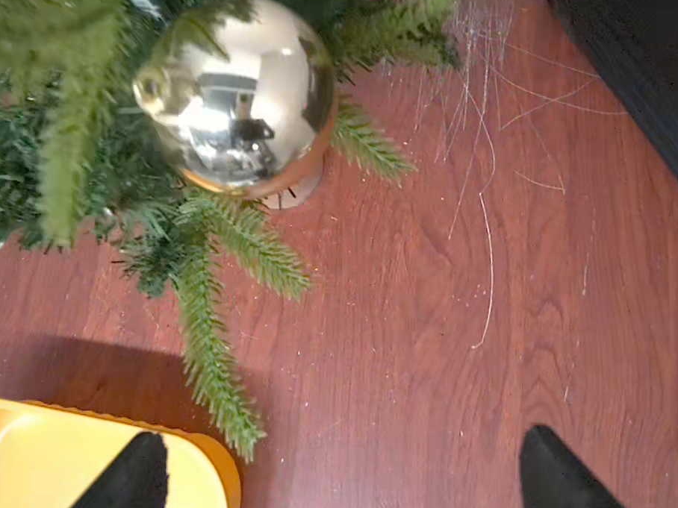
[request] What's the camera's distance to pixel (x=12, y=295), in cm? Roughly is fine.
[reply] 47 cm.
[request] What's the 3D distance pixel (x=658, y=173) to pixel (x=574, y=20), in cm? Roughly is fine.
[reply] 13 cm.
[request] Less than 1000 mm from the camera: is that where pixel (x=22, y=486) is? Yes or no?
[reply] Yes.
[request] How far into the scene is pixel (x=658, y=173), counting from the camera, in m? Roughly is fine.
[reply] 0.39 m.
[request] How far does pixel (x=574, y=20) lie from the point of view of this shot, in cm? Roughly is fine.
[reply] 37 cm.
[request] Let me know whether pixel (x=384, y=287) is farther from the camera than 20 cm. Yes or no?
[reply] Yes.
